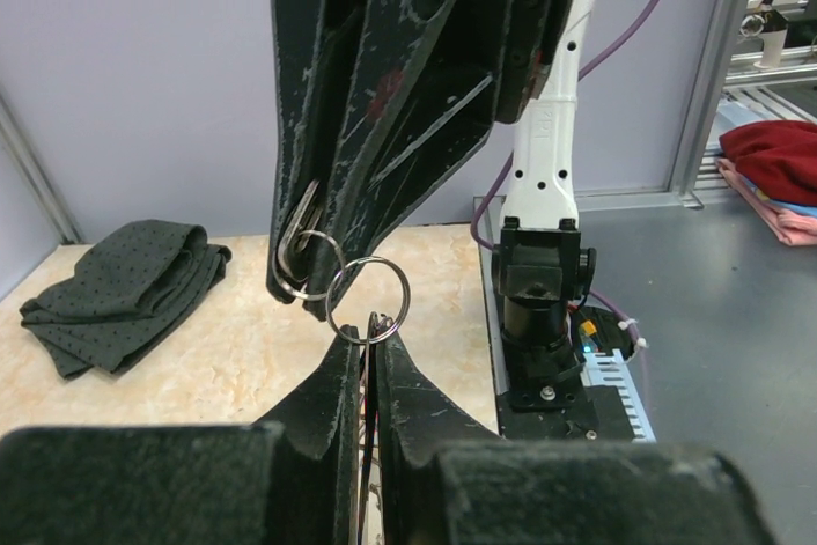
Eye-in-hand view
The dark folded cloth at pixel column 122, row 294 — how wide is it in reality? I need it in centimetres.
24.9 cm
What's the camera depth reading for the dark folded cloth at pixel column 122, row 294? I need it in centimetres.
Looks like 64.3 cm.
